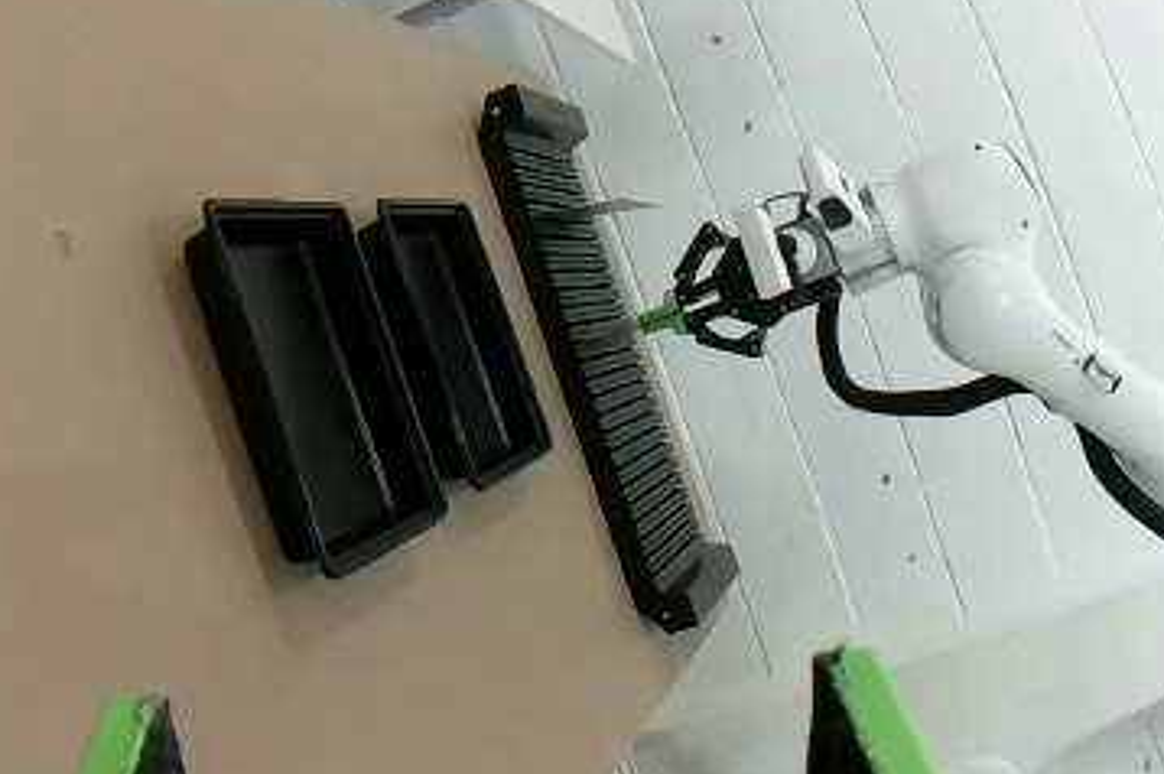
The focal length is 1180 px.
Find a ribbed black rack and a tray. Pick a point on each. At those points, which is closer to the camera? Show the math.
Ribbed black rack: pixel (681, 570), depth ≈ 99.8 cm
Tray: pixel (313, 375), depth ≈ 63.1 cm
Compare the depths: 63.1 < 99.8
Closer: tray
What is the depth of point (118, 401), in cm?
48.1
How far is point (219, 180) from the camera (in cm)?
60.8
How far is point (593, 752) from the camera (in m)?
0.779
